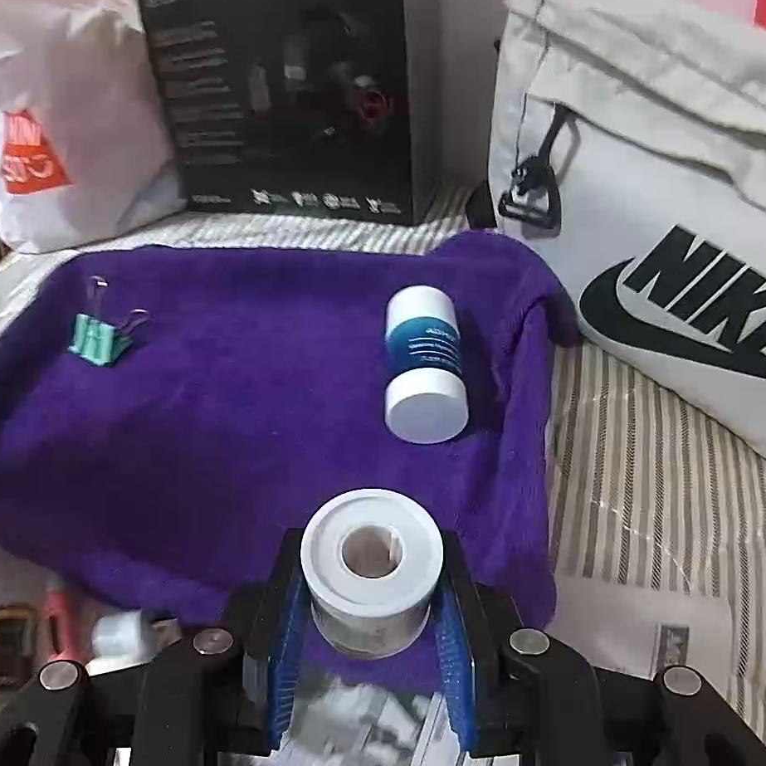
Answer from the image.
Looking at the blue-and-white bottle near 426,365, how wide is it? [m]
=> 0.033 metres
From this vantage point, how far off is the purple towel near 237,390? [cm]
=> 26.6 centimetres
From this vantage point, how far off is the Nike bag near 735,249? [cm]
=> 17.3 centimetres
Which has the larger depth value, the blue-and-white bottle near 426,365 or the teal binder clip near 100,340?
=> The teal binder clip
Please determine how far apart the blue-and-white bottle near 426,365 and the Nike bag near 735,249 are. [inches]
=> 6.0 inches
